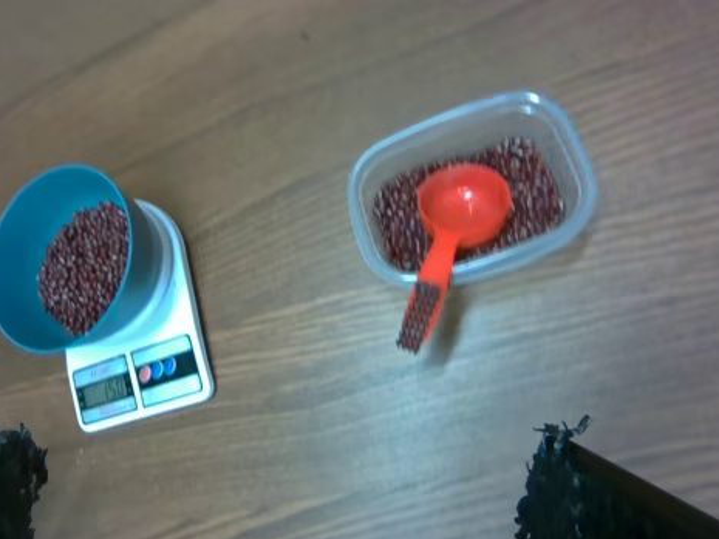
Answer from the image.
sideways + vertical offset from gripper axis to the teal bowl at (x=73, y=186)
Left: 20.7 cm, down: 4.7 cm
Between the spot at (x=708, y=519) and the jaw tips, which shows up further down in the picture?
The spot at (x=708, y=519)
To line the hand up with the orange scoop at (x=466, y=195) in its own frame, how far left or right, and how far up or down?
Right: 13.0 cm, down: 3.0 cm
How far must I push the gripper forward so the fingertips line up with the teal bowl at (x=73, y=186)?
38.9 cm
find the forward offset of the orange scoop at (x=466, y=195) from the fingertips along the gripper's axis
29.7 cm
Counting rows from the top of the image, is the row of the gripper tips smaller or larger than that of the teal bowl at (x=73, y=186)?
Larger
